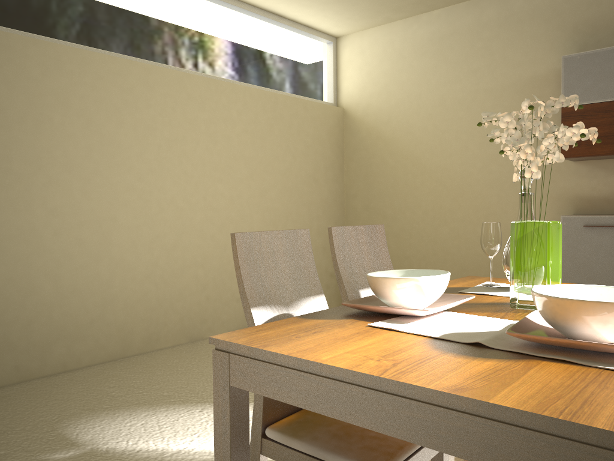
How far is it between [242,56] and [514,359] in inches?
174

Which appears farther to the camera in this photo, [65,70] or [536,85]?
[536,85]

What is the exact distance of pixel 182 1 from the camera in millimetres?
4406

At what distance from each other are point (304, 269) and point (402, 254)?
385 cm

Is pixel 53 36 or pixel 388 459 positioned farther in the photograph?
pixel 53 36

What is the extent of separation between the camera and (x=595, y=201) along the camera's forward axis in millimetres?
4279

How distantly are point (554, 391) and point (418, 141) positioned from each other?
4.66 meters

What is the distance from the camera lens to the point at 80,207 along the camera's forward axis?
367 cm

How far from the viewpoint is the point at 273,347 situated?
1.13 metres

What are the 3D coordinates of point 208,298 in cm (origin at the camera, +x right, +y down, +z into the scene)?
(-83, 58, 452)

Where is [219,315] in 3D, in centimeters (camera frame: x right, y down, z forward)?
(-76, 74, 461)

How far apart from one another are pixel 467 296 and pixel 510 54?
3.84 meters

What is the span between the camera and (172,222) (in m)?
4.24

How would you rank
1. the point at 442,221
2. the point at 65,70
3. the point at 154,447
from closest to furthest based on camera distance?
the point at 154,447 → the point at 65,70 → the point at 442,221

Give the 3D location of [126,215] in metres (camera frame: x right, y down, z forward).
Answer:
(-1.34, -0.11, 3.93)

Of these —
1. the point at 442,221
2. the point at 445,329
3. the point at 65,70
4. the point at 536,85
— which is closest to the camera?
the point at 445,329

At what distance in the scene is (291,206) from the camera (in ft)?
17.3

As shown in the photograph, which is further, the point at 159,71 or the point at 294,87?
the point at 294,87

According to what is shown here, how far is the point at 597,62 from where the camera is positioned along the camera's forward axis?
12.9 feet

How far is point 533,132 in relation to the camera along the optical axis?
1552 mm

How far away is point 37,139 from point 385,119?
11.0ft

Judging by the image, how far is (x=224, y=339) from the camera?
1.20 metres

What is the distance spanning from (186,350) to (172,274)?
61cm
